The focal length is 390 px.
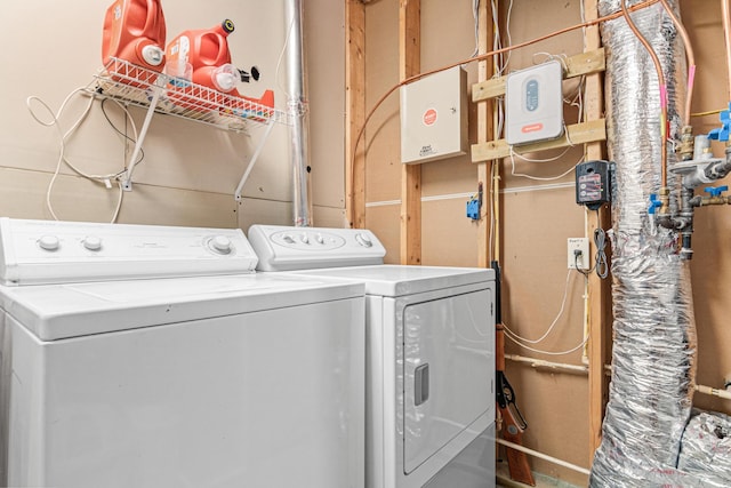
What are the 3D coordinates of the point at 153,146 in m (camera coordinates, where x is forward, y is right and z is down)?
(1.74, -0.93, -0.43)

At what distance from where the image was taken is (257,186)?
2111 millimetres

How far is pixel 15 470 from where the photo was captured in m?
0.77

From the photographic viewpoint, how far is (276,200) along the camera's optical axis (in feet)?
7.18

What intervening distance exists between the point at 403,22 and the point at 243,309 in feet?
6.80

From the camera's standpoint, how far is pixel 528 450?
1830 millimetres

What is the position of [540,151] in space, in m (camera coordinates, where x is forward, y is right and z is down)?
(1.88, 0.84, -0.44)

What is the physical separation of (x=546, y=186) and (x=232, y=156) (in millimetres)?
1560

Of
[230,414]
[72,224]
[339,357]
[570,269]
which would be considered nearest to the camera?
[230,414]

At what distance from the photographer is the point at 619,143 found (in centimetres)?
151

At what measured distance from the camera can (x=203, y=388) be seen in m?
0.81

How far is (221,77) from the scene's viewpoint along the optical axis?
5.02 feet

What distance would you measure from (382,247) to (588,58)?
1.30 m

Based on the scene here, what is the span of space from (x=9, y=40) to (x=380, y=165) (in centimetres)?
180

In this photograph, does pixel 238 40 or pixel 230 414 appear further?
pixel 238 40

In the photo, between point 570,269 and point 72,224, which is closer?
point 72,224

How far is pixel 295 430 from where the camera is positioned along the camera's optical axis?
980 millimetres

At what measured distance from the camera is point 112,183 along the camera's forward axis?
1.62 metres

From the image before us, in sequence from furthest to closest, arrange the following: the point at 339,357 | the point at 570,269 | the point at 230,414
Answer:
the point at 570,269, the point at 339,357, the point at 230,414

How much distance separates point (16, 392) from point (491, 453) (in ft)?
5.47

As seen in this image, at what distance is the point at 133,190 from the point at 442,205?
60.9 inches

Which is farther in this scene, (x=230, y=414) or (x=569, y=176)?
(x=569, y=176)

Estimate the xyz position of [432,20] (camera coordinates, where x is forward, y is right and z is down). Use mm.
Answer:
(2342, 397, -1330)
